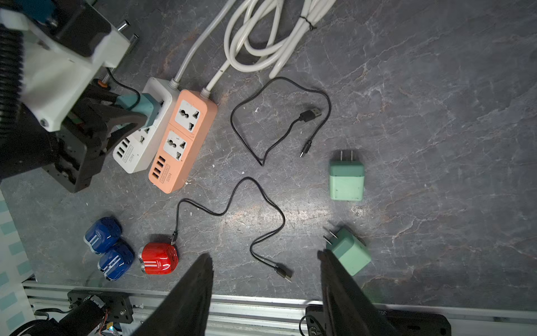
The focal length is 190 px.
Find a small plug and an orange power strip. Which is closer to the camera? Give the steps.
Small plug: at (312, 113), depth ≈ 24.4 cm
Orange power strip: at (194, 111), depth ≈ 27.3 cm
Depths: 24.4 < 27.3
Closer to the camera: small plug
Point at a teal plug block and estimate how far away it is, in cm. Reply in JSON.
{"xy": [351, 252], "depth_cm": 25.8}
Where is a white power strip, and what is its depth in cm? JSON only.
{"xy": [135, 152], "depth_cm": 31.4}
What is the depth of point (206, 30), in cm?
25.5
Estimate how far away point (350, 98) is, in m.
0.25
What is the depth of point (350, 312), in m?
0.06
